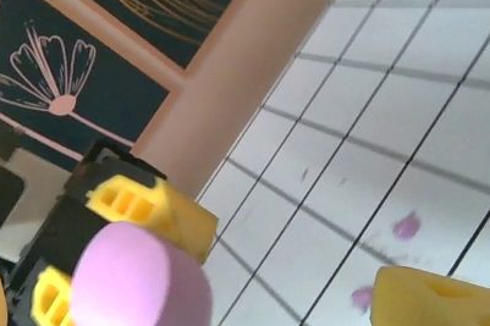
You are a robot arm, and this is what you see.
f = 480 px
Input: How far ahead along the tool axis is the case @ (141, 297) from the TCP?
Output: 3.6 cm
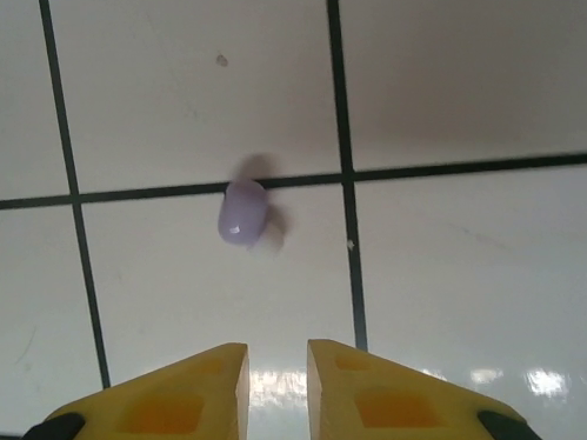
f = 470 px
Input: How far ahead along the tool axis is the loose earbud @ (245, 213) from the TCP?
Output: 5.8 cm
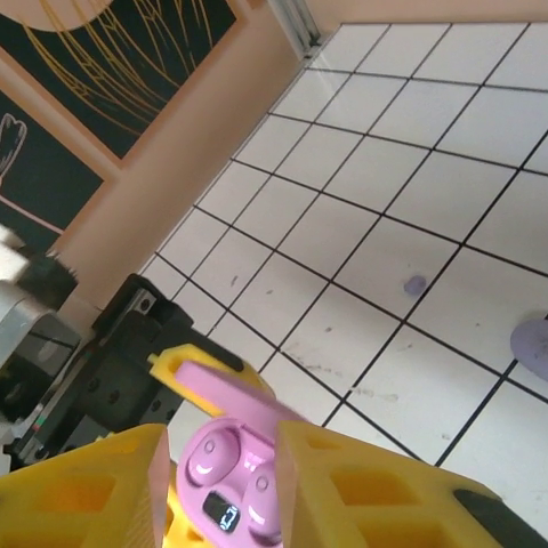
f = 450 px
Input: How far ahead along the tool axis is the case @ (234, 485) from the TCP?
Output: 3.8 cm
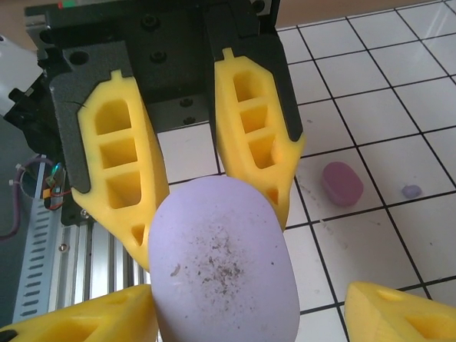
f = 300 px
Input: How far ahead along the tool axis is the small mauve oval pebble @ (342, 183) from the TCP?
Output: 27.5 cm
